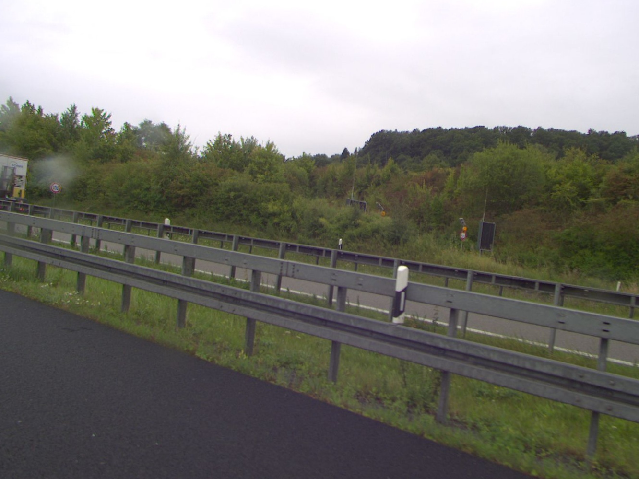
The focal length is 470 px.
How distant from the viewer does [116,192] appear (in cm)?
3711

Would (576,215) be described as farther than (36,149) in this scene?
No

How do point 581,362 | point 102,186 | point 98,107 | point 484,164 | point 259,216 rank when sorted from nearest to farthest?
point 581,362
point 259,216
point 102,186
point 484,164
point 98,107

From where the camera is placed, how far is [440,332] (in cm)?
777

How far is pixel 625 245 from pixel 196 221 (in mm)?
31436

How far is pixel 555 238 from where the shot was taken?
39.1 m

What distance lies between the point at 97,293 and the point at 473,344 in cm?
689

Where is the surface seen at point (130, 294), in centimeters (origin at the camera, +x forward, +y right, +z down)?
(771, -301, 85)

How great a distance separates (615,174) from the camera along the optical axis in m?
42.1

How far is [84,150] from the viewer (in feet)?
145

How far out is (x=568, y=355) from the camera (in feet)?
22.3

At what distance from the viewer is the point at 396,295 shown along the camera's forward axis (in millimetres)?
4814

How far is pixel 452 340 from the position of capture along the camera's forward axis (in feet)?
24.8

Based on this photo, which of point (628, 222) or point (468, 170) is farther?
point (468, 170)

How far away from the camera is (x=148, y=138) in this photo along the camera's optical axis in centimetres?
7302

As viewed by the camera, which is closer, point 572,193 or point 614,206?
point 614,206

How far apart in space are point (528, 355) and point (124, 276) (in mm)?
6083

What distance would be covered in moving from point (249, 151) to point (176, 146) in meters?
5.36

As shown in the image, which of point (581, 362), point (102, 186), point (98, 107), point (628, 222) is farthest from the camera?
point (98, 107)

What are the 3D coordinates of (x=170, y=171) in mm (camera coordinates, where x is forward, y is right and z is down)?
(33506, -10346, -4569)

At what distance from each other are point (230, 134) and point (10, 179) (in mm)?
14471

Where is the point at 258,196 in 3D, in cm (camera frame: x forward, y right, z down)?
(2882, -365, -248)

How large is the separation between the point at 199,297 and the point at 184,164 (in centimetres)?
2963
